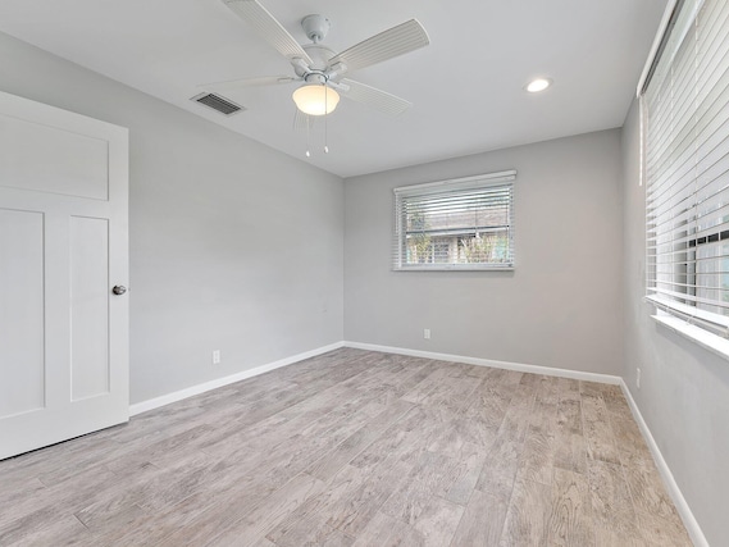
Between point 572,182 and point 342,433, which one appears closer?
point 342,433

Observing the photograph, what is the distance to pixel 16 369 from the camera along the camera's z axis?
1.96 meters

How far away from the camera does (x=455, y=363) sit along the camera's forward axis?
4.18 meters

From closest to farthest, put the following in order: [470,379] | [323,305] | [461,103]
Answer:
[461,103] → [470,379] → [323,305]

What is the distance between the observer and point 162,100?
278 cm

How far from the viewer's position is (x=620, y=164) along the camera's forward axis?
133 inches

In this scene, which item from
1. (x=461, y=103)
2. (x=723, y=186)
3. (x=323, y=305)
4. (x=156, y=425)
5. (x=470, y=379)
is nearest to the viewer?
(x=723, y=186)

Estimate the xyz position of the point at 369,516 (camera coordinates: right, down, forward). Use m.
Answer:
(0.02, 1.10, 1.57)

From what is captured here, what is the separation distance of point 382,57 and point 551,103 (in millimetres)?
1892

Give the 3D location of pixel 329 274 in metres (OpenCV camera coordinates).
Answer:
(-0.49, 0.02, 4.82)

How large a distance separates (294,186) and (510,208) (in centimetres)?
251

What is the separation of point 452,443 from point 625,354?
2063 mm

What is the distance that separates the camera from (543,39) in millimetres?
2107

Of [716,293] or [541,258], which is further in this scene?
[541,258]

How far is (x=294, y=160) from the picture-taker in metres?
4.20

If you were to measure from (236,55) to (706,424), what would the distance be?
3.04 m

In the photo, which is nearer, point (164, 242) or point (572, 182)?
point (164, 242)

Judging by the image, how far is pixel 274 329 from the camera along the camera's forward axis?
3.91 meters

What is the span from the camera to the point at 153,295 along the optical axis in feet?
8.94

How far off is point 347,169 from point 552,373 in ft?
11.2

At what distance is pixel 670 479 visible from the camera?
180 cm

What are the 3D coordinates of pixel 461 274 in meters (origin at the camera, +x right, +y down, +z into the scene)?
(1.15, 0.02, 4.22)

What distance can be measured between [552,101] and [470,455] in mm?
2739
